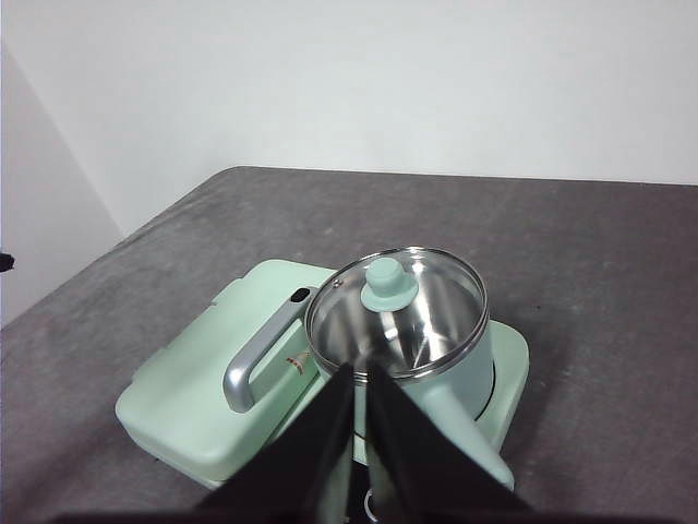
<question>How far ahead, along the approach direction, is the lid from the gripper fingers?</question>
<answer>26.3 centimetres</answer>
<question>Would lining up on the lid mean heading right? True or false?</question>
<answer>True</answer>
